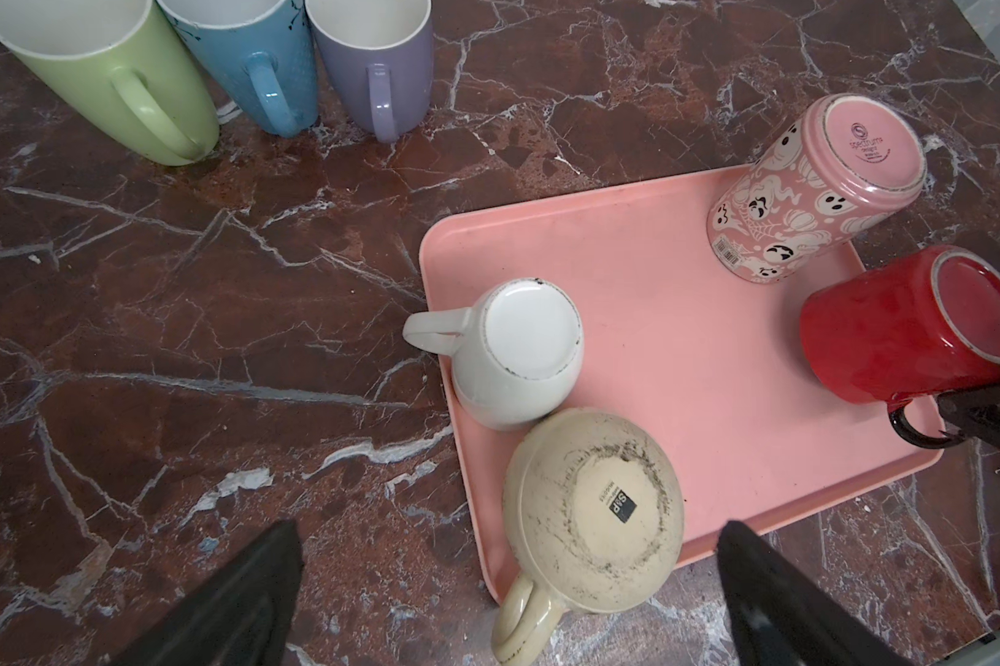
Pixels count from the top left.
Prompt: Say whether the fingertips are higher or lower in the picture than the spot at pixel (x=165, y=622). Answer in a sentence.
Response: The fingertips are higher in the picture.

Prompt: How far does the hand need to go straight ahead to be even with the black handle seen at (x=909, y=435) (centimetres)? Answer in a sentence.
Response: Looking down the gripper's axis, the fingertips are behind the black handle seen at (x=909, y=435) by 16.0 centimetres.

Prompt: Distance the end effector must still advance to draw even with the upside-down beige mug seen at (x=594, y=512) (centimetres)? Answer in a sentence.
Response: Only counting the approach direction, the upside-down beige mug seen at (x=594, y=512) is forward of the fingertip plane by 7.5 centimetres.

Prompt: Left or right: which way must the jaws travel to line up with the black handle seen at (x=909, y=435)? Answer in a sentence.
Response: Compared with the jaws, the black handle seen at (x=909, y=435) is off to the right.

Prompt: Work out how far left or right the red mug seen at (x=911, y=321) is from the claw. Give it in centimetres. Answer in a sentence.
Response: The left/right displacement of the red mug seen at (x=911, y=321) relative to the tool tip is 24.1 centimetres right.

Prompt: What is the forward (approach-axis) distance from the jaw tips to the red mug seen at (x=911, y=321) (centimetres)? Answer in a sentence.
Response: Looking down the gripper's axis, the fingertips are behind the red mug seen at (x=911, y=321) by 15.7 centimetres.

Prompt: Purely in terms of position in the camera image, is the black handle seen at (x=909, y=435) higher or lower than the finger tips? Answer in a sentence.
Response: In the camera image, the black handle seen at (x=909, y=435) appears higher than the finger tips.

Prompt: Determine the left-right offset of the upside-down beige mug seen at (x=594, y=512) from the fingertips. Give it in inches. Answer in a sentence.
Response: The lateral offset of the upside-down beige mug seen at (x=594, y=512) from the gripper fingertips is 1.5 inches right.

